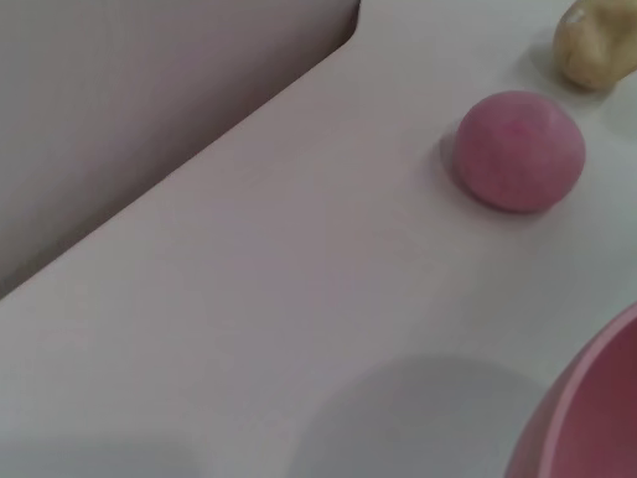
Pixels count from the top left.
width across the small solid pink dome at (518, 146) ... 64 mm.
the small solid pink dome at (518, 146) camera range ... 371 mm.
